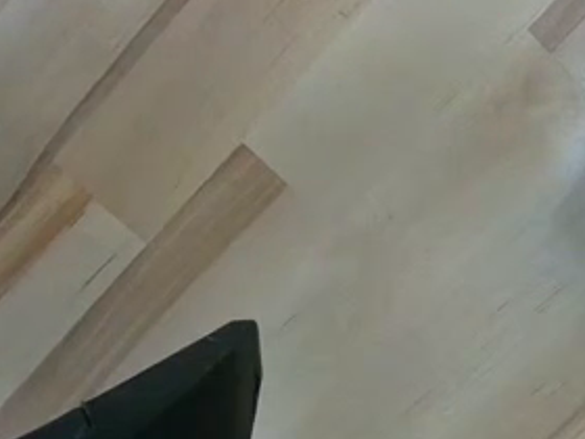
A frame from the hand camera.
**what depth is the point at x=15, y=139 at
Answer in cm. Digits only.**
25.9

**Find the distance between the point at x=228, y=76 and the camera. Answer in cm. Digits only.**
24.1

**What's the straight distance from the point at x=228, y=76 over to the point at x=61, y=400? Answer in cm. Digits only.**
14.5

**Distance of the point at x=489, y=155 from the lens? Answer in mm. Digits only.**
233

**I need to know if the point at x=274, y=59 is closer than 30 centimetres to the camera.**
Yes

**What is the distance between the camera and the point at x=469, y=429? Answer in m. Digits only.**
0.260

